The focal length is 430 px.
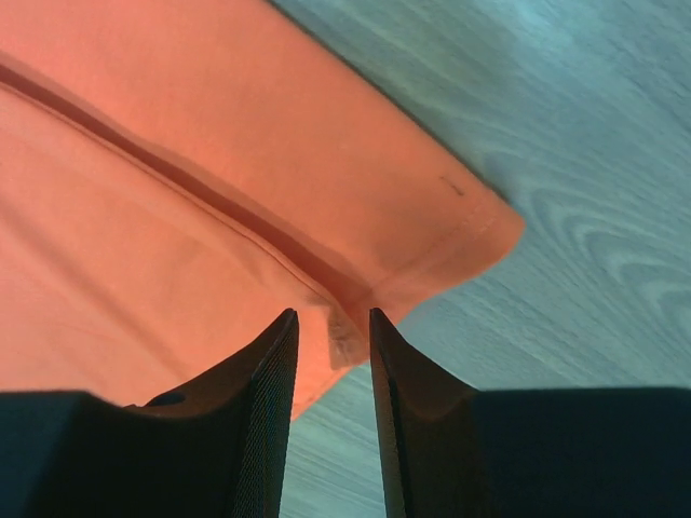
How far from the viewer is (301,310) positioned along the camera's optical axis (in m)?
0.190

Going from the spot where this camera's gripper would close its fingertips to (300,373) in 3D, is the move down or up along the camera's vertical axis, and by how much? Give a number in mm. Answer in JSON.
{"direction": "down", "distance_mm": 37}

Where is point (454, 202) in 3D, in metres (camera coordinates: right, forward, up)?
(0.038, 0.153, 0.021)

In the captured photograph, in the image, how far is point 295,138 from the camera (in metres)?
0.149

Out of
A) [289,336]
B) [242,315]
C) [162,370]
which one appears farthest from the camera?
[162,370]

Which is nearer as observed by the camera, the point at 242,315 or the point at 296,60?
the point at 296,60

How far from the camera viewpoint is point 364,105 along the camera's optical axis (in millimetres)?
140

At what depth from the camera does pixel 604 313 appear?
18.0 cm

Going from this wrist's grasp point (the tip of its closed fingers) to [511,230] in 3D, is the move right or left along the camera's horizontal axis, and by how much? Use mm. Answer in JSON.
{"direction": "right", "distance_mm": 64}

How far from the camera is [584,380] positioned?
203 mm

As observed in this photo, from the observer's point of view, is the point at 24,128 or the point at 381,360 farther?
the point at 24,128

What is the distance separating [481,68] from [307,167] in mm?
66

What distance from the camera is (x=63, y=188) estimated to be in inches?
6.73

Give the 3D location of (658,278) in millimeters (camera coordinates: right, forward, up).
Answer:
(123, 167, -7)

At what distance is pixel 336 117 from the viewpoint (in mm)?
143

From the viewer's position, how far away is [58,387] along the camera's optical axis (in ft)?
0.823

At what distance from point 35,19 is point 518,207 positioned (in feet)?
0.574

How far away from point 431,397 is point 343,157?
0.325 feet

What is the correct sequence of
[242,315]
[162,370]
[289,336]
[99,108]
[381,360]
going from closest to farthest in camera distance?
[381,360] < [289,336] < [99,108] < [242,315] < [162,370]

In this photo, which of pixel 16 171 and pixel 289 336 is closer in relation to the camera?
pixel 289 336

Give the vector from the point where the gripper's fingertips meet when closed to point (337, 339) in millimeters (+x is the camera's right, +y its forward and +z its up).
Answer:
(0, 48, -16)

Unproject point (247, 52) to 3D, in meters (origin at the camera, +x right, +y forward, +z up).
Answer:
(-0.032, 0.135, 0.067)

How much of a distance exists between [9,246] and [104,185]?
0.066 metres

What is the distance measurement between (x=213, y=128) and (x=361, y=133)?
0.172 ft

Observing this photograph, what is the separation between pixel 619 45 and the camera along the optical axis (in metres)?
0.125

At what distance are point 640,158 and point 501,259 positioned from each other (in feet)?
0.185

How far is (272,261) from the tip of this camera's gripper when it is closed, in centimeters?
4.3
